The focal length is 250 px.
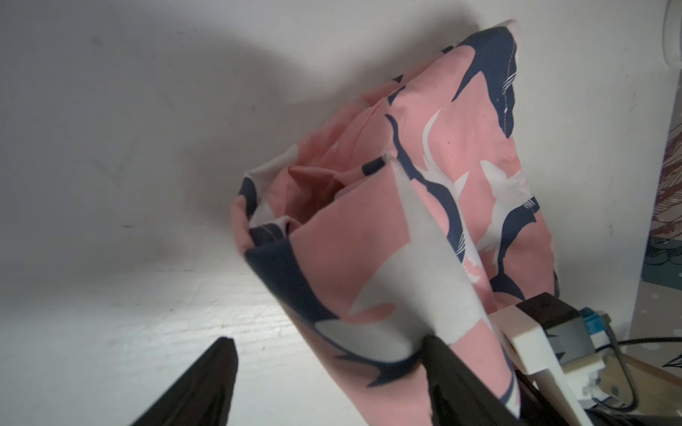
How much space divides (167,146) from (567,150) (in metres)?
0.394

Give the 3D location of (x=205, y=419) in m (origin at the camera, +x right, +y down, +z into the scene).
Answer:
(-0.042, 0.059, 0.077)

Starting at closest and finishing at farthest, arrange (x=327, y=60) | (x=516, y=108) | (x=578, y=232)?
(x=327, y=60) < (x=516, y=108) < (x=578, y=232)

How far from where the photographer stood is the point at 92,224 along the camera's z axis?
103mm

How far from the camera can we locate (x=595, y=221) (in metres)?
0.365

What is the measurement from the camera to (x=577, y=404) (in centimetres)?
15.6

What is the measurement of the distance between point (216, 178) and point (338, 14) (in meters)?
0.112

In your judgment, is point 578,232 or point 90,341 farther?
point 578,232

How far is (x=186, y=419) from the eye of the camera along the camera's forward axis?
0.205ft

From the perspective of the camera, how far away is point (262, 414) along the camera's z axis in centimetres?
15.3

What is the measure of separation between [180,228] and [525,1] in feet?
1.074

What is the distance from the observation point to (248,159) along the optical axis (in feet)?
0.427

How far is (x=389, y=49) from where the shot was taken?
0.535 feet

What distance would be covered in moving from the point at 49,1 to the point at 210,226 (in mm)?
99

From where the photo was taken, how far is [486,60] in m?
0.174

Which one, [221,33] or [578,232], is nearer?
[221,33]

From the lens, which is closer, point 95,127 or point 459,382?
point 459,382

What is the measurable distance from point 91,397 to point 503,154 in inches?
11.86

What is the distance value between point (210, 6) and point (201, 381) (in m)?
0.143

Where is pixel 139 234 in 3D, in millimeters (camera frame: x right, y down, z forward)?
(-92, 9, 112)

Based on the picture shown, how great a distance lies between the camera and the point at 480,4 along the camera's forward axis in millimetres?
201

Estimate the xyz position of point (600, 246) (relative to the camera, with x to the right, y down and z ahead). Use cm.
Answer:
(38.0, 4.6, 38.3)

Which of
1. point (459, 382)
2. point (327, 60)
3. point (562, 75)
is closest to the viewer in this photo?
point (459, 382)
